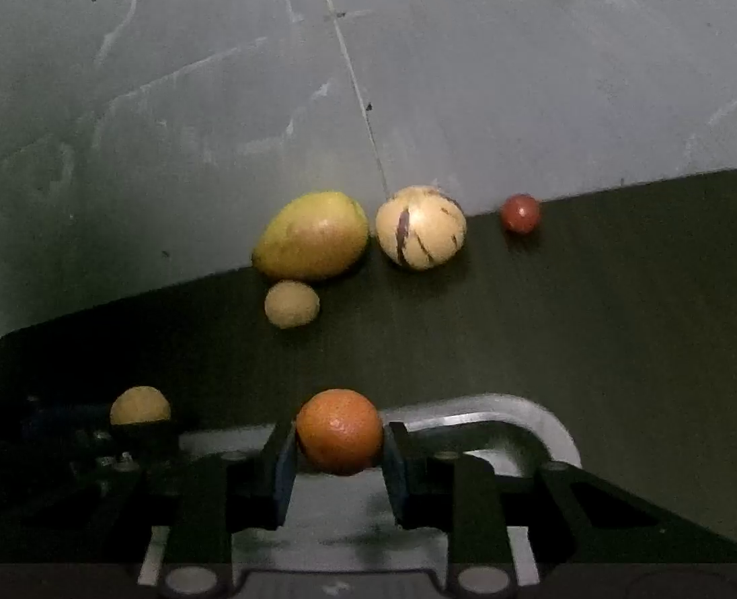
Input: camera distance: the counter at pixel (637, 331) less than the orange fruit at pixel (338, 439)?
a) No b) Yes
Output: a
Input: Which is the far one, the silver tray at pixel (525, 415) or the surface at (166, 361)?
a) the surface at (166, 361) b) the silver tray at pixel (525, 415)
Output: a
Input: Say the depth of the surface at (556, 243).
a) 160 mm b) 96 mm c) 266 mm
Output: c
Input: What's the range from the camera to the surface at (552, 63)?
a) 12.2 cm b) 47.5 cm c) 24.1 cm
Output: c
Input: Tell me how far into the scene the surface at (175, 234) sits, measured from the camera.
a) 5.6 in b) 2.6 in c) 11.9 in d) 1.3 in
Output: c
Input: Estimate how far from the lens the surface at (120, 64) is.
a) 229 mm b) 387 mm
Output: a
